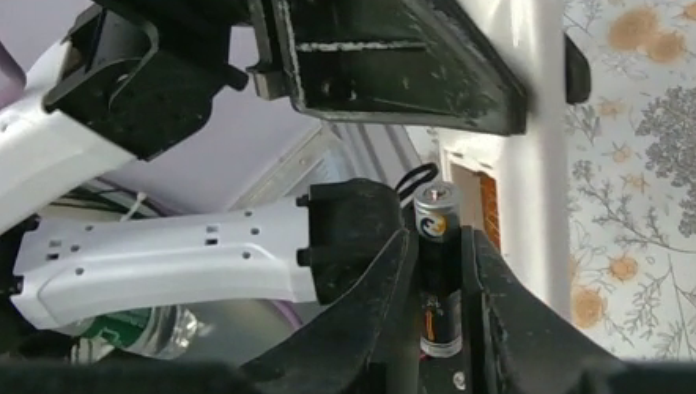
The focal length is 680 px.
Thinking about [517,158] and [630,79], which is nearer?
[517,158]

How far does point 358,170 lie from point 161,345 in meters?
0.300

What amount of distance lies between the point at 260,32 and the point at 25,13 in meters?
0.507

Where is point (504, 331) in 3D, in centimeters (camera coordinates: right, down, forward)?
(2.0, 1.7, 8.7)

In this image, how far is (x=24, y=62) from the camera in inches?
27.00

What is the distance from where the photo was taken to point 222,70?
0.327m

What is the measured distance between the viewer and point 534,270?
0.206m

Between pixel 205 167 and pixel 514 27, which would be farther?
pixel 205 167

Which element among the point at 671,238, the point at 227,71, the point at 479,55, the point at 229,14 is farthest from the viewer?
the point at 671,238

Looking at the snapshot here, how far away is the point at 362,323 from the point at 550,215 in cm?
12.1

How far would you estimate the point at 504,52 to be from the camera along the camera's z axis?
0.181 metres

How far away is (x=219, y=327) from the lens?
783mm

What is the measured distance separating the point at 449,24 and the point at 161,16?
0.164 metres

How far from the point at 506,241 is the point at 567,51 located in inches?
2.39

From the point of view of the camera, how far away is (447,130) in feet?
0.696

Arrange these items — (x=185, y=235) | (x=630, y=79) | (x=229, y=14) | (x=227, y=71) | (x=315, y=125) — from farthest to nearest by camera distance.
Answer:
(x=315, y=125) → (x=630, y=79) → (x=185, y=235) → (x=227, y=71) → (x=229, y=14)

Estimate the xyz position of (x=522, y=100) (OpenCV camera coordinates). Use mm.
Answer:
(46, -25, 174)

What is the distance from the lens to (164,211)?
0.855 metres

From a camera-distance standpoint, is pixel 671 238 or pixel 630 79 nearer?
pixel 671 238

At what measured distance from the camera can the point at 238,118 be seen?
2.609ft

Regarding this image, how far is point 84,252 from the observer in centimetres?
49.0

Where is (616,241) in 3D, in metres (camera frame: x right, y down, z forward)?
(0.196, 0.033, 0.479)

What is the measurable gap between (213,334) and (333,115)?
1.990 ft
